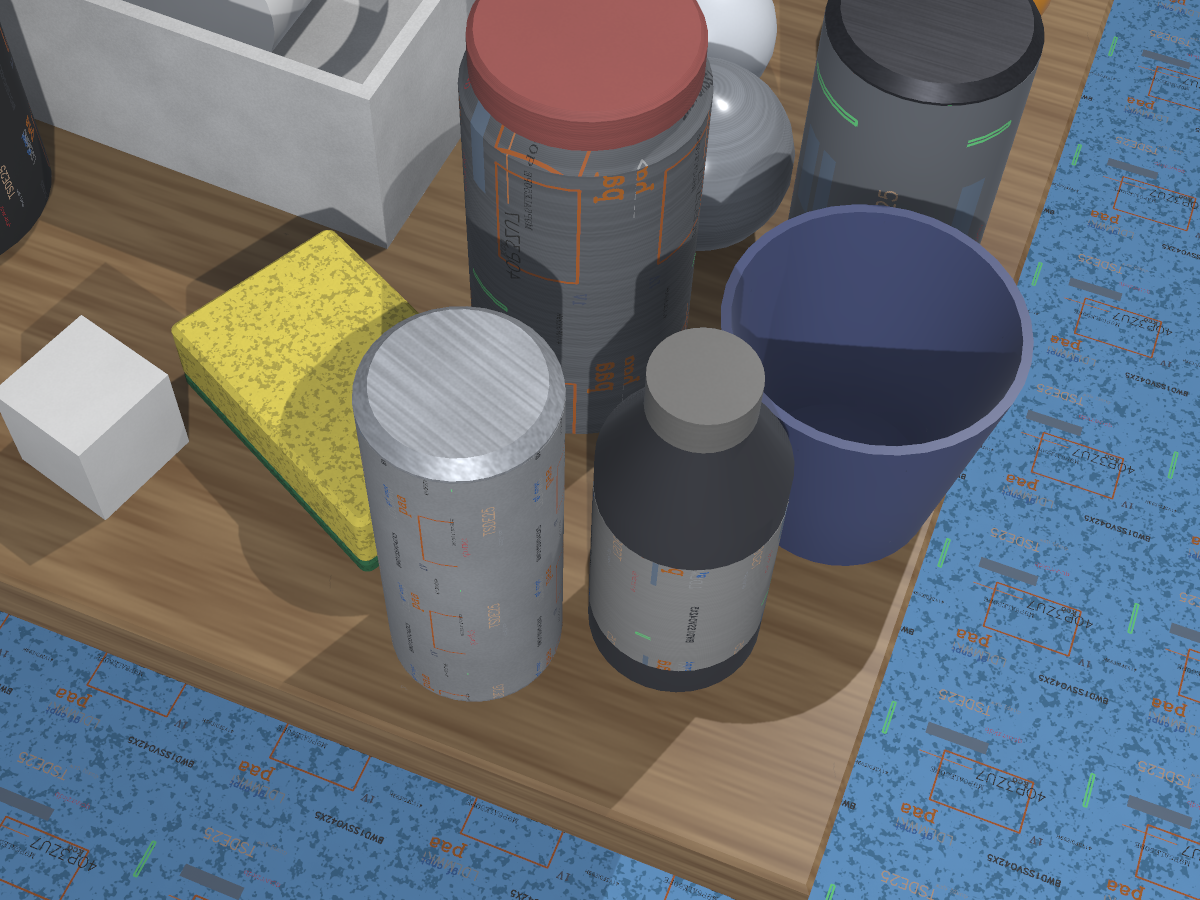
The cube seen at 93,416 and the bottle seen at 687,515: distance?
Estimated: 199 mm.
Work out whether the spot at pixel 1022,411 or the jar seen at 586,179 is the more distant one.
The spot at pixel 1022,411 is the farther one.
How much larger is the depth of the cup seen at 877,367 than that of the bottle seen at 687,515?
Estimated 118 mm.
